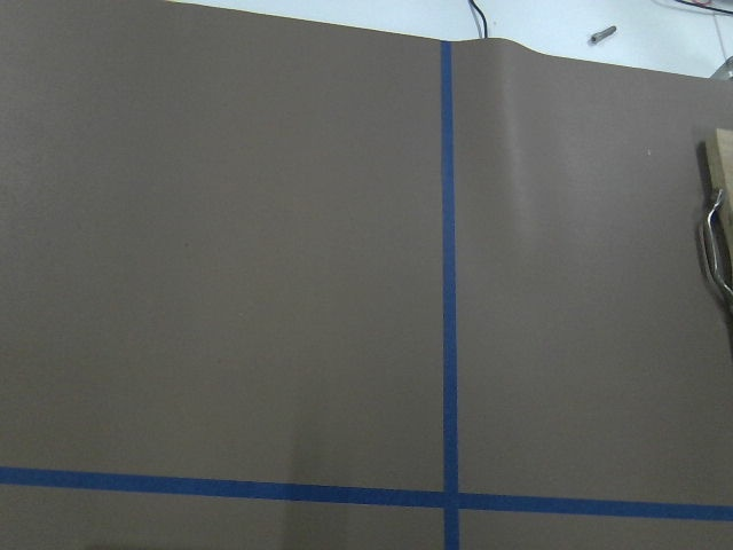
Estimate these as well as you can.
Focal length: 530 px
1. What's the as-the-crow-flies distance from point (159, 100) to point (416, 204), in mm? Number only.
223
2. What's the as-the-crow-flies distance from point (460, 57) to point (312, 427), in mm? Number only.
351
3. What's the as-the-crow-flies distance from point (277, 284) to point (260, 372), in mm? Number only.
65
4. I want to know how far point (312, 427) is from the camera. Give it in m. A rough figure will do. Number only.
0.36
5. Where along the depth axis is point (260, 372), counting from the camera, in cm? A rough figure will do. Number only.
37
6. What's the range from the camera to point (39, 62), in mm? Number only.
427
